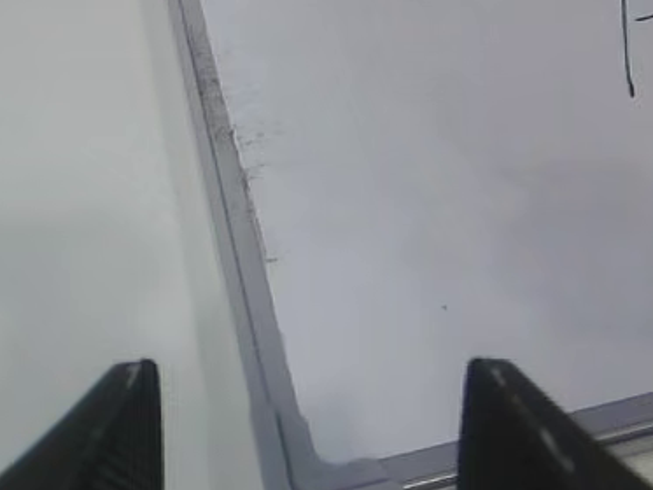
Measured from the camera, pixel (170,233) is 382 mm away.
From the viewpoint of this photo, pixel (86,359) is 349 mm away.
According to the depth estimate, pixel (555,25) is 436 mm from the camera.
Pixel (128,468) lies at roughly 100 mm from the camera.
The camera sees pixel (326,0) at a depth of 458 mm.
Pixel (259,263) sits 365 mm from the camera.
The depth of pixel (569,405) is 323 mm.
